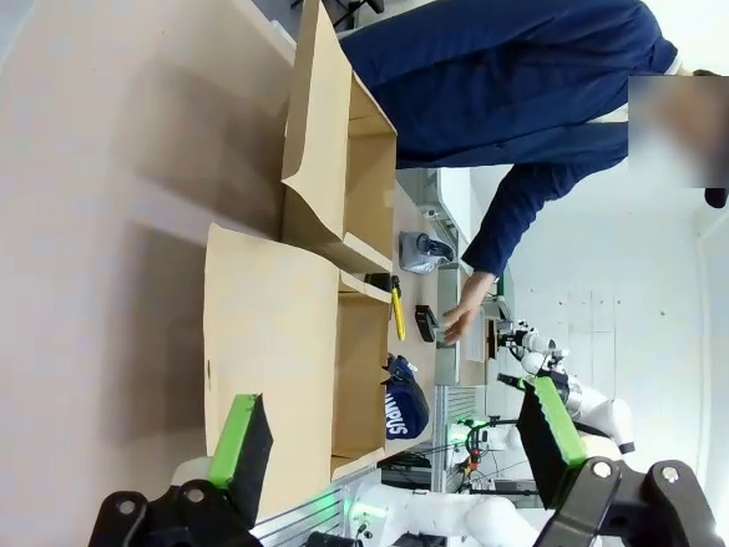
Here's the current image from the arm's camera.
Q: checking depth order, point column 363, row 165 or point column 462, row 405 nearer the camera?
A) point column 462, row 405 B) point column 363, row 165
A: B
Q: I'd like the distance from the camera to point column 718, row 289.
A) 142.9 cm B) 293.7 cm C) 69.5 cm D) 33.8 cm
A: B
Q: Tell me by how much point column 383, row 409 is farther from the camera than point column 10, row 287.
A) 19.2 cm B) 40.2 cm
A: B
